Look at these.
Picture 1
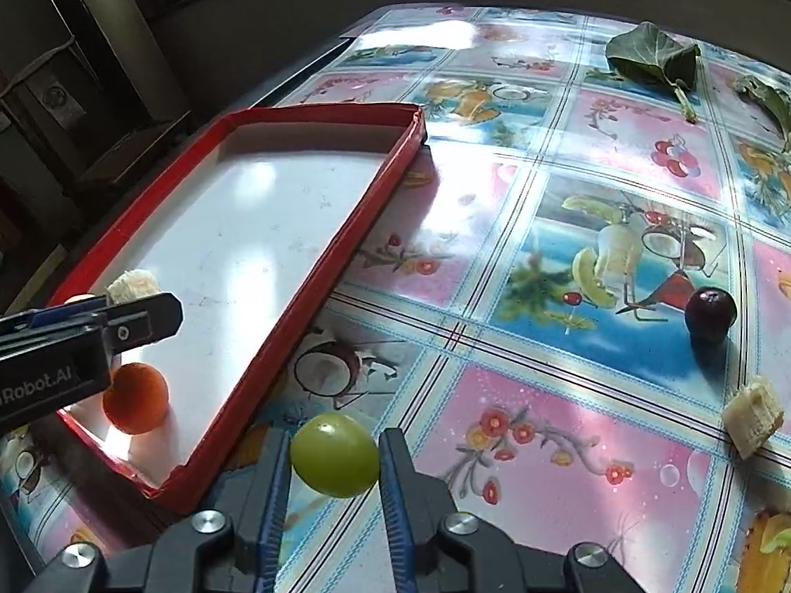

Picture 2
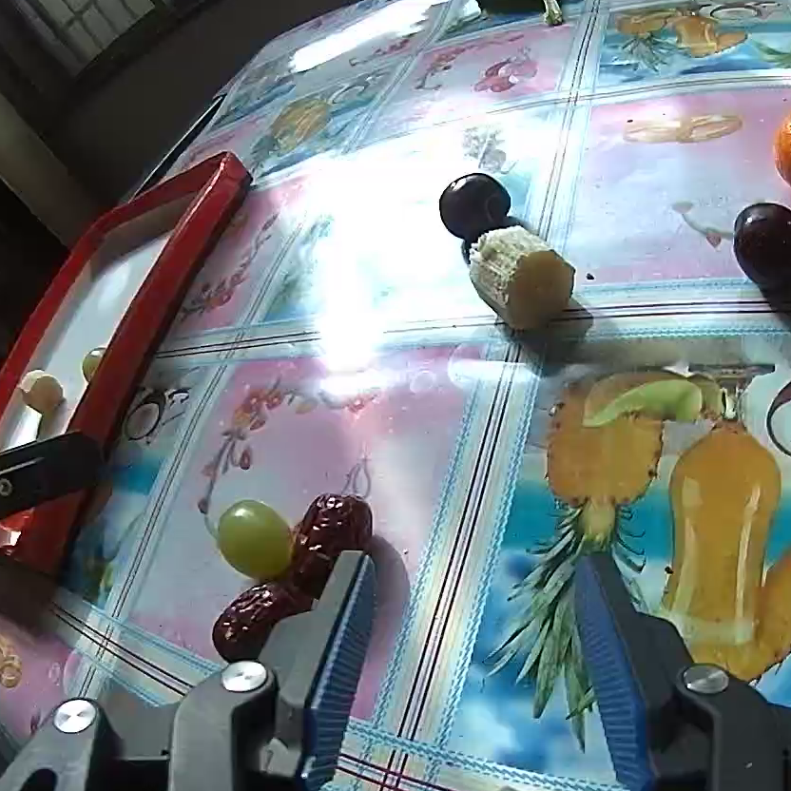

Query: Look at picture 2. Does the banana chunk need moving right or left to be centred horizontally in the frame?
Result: left
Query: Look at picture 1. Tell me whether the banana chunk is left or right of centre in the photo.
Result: left
